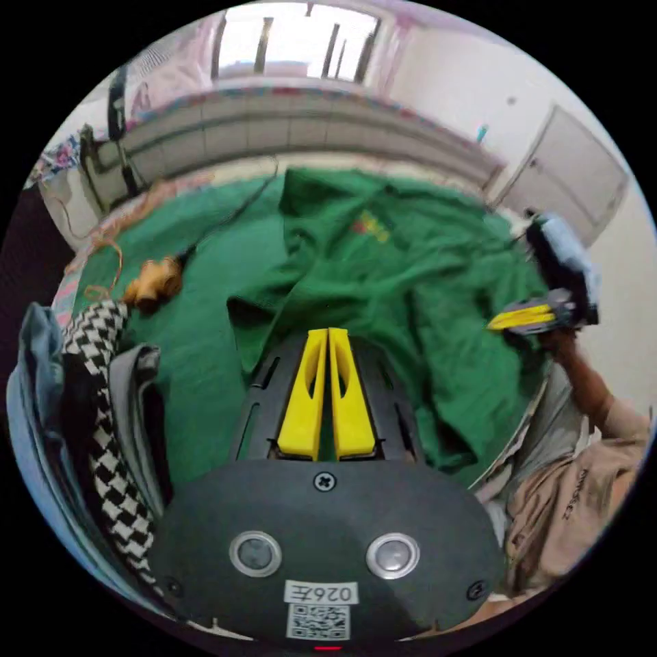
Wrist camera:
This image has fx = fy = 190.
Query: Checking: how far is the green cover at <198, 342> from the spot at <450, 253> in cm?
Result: 52.4
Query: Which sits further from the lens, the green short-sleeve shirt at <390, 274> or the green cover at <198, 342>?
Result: green short-sleeve shirt
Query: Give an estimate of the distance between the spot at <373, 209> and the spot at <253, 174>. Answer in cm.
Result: 38.7
